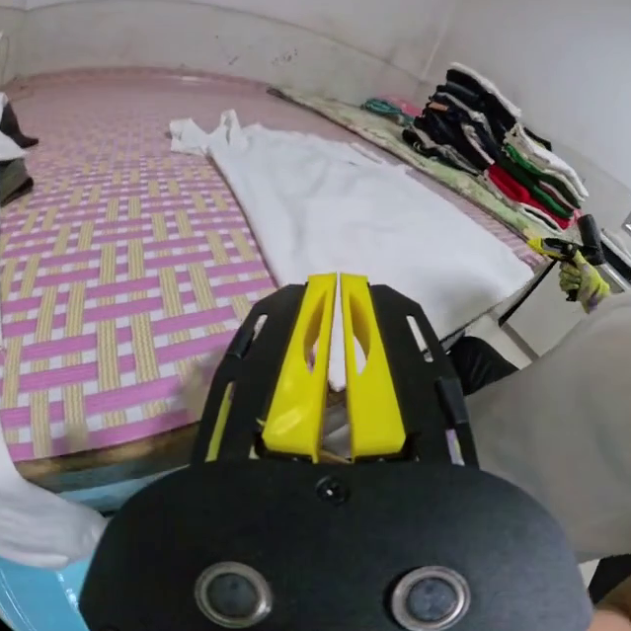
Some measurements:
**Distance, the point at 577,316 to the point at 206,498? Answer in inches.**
83.3 inches

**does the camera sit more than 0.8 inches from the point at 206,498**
yes

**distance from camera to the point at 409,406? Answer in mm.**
I'd estimate 72 millimeters.

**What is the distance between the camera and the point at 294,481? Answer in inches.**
Somewhere near 2.1 inches.

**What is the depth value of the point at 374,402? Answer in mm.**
Roughly 74 millimeters.

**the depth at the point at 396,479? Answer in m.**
Around 0.052 meters.

